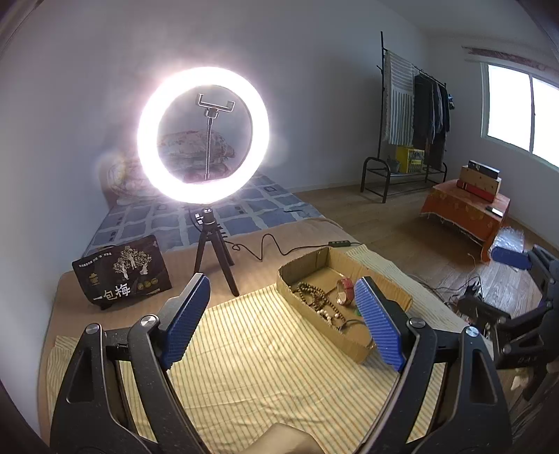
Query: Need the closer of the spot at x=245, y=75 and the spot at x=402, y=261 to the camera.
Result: The spot at x=402, y=261.
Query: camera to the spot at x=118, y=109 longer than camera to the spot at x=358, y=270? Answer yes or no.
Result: Yes.
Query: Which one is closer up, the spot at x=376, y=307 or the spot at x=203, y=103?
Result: The spot at x=376, y=307.
